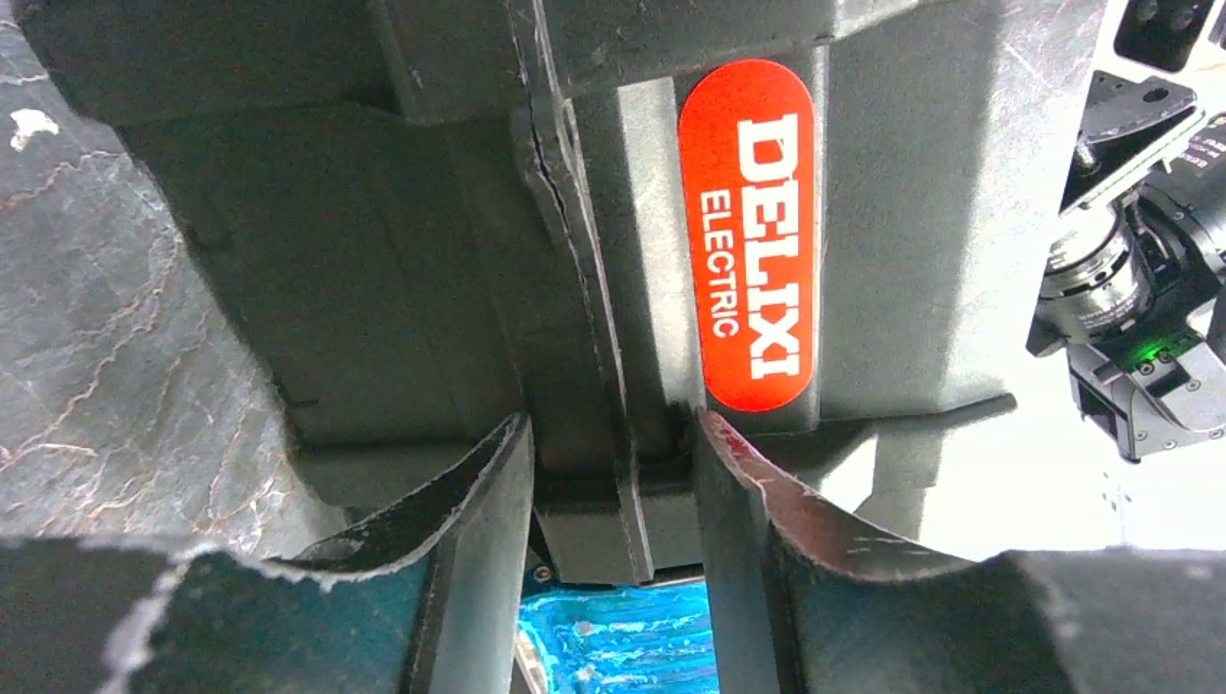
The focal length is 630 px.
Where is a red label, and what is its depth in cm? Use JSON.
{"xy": [746, 114], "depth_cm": 11.4}
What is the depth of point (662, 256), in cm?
12.5
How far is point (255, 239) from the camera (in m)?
0.140
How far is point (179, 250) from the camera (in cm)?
15.6
